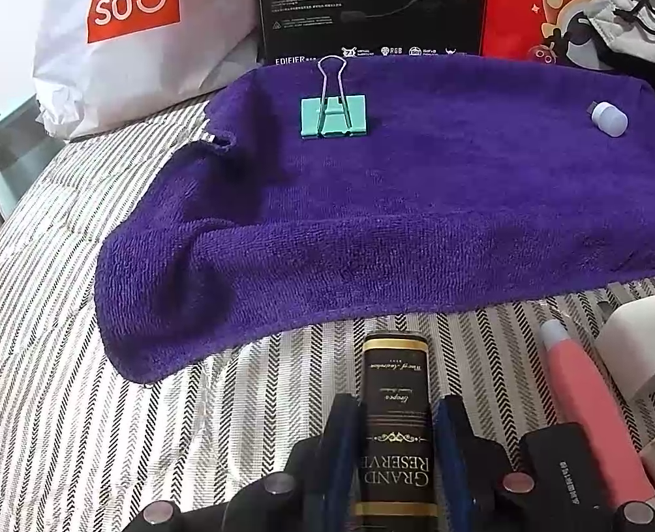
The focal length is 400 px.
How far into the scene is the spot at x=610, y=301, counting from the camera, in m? approx. 0.140 meters
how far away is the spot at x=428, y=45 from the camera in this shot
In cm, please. approx. 33.8 centimeters
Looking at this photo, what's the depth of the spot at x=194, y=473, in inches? approx. 4.5 inches
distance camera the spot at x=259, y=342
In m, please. approx. 0.148 meters
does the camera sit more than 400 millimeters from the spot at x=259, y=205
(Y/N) N
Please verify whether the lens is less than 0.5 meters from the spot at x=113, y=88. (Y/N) Y
